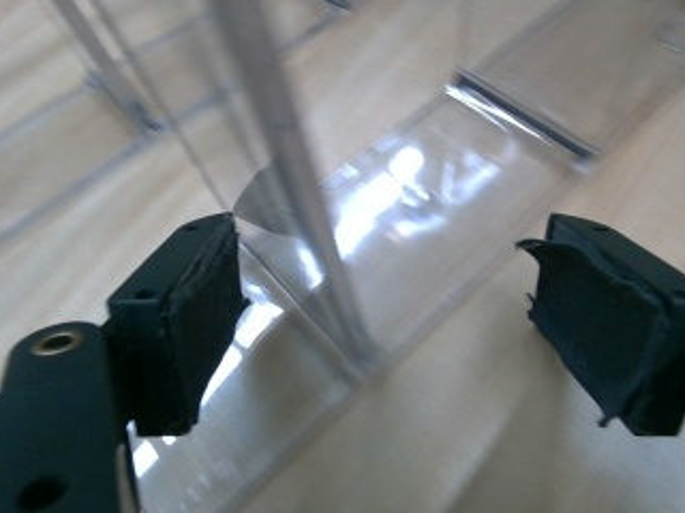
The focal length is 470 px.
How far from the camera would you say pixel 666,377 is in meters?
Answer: 0.066
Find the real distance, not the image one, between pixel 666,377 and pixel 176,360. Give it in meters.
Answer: 0.074
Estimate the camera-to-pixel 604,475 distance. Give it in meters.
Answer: 0.106
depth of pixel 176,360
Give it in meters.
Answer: 0.073
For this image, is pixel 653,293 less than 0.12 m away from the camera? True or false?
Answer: true
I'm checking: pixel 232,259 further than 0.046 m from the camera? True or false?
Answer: true
